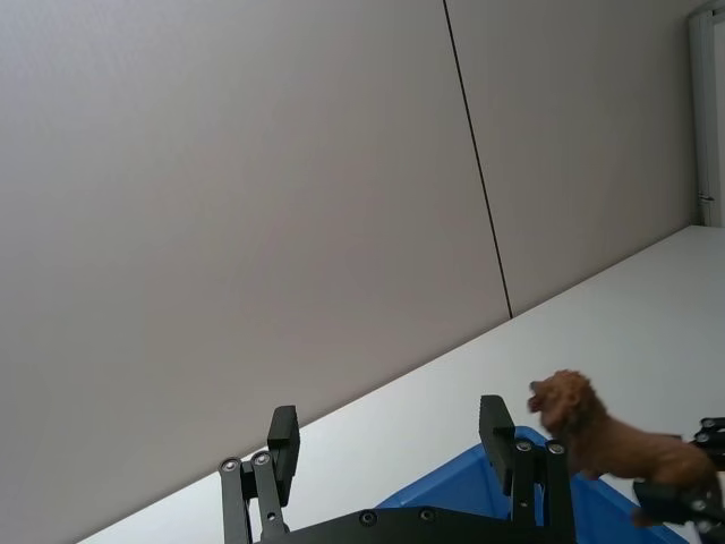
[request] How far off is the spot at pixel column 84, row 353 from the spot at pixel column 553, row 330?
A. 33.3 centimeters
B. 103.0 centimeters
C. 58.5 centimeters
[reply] C. 58.5 centimeters
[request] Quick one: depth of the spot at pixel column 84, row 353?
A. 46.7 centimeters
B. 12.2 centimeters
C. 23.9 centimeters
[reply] A. 46.7 centimeters
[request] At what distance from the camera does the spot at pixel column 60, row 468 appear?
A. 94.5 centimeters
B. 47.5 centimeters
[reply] B. 47.5 centimeters
